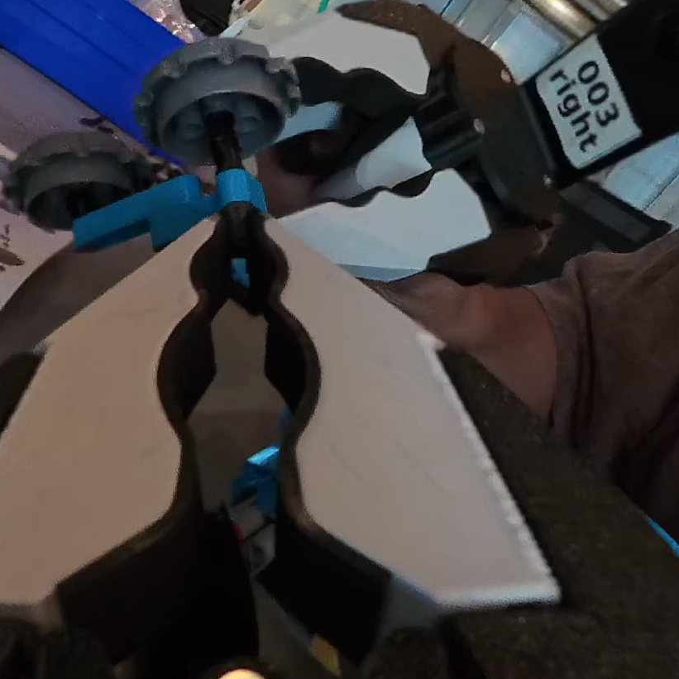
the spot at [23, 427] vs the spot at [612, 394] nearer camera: spot at [23, 427]
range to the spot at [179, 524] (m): 0.071
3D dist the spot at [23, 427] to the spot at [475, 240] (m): 0.165
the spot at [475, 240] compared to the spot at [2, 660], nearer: spot at [2, 660]
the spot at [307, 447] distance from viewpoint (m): 0.081
